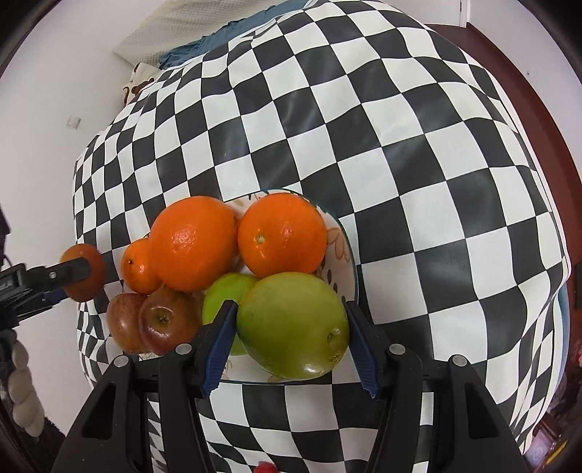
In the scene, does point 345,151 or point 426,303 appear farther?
point 345,151

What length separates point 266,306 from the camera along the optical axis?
0.094m

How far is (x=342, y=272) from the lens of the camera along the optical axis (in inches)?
6.12

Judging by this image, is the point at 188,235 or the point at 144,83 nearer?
the point at 188,235

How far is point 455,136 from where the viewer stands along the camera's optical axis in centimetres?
12.2

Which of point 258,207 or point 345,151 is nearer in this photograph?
point 258,207

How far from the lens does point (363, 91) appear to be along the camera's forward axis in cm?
15.6

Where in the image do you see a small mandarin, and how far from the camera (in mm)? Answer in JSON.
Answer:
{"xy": [138, 265], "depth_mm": 192}

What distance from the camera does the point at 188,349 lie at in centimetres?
7.1

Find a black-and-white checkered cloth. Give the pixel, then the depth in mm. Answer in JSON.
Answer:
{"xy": [400, 145], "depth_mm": 146}

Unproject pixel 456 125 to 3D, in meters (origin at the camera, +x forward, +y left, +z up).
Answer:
(0.121, -0.131, 0.097)

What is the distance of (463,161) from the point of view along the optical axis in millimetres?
120

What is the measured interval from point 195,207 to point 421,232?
0.162m

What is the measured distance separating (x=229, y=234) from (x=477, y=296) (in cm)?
18.1

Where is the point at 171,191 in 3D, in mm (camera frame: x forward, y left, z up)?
(224, 135, 65)

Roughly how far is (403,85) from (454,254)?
14.7 centimetres

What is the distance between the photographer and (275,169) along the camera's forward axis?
199 millimetres

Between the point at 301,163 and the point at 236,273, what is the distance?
0.363ft

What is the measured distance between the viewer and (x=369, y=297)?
0.476 ft

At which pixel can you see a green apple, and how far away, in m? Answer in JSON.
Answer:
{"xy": [293, 323], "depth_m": 0.087}
